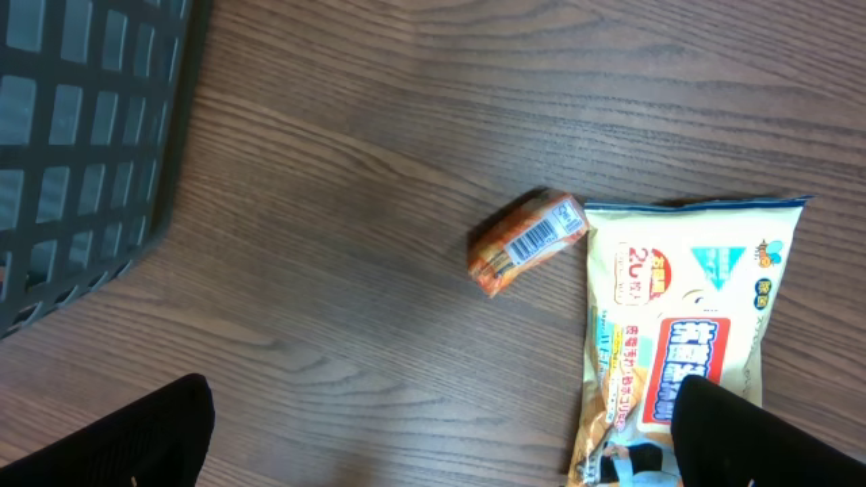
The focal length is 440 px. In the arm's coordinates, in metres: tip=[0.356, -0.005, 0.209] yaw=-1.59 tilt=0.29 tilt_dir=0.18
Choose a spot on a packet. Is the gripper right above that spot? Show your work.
Packet: pixel (686, 263)
Spot straight below the gripper: (452, 238)
Offset right in the image ~ 0.156 m
Offset up in the image ~ -0.011 m
Image right, in the arm's axes = (cos(yaw), sin(yaw)) = (cos(-1.59), sin(-1.59)) = (-0.019, -1.000)
Image up, in the arm's axes = (-sin(yaw), cos(yaw)) = (1.000, -0.019)
Move = offset right * image right + offset up * image up = 0.156 * (-0.019, -1.000) + (-0.011) * (1.000, -0.019) = (-0.014, -0.156) m
Goal = tip + move = (0.356, -0.005) + (-0.014, -0.156) = (0.342, -0.161) m
Length of the move = sqrt((-0.014)**2 + (-0.156)**2) = 0.157 m
Lined up (within 0.02 m)? 0.157 >= 0.02, so no
